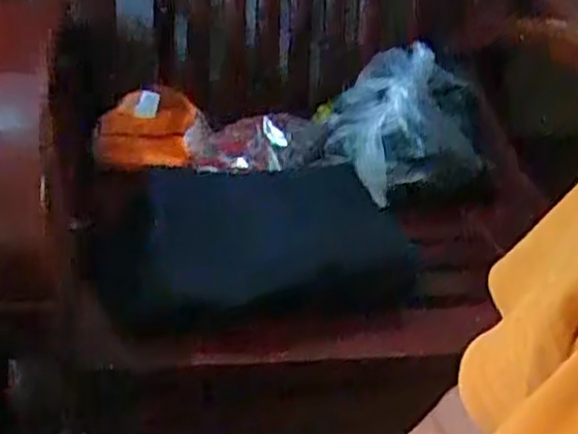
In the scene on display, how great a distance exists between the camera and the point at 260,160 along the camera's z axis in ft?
3.030

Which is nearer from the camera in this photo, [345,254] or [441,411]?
[441,411]

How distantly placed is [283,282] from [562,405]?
0.595m

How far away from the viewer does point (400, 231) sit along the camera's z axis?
91.2 centimetres

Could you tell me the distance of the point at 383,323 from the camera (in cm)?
77.2

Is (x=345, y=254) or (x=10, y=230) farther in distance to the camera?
(x=345, y=254)

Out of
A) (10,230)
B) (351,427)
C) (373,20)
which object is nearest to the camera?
(10,230)

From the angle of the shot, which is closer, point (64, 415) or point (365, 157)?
point (64, 415)

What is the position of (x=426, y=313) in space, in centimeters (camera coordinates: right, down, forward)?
(12.9, 9.0, 74.6)

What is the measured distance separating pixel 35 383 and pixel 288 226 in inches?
12.94

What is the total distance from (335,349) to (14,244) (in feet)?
0.997

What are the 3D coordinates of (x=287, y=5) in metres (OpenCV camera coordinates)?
(-0.002, -0.263, 0.990)

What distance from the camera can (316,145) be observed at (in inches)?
37.49

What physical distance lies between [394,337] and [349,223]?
0.621 feet

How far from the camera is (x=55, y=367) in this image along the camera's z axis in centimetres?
64.5

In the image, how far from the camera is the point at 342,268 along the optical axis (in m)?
0.883

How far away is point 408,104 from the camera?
91.7 cm

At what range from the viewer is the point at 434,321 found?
74.0cm

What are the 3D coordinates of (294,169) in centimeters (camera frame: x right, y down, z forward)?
(0.6, -5.4, 90.5)

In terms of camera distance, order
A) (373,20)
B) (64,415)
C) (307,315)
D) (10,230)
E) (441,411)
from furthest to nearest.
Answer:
(373,20), (307,315), (64,415), (10,230), (441,411)

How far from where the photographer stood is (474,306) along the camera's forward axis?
2.448ft

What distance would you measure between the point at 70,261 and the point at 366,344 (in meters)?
0.278

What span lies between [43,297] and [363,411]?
31.2cm
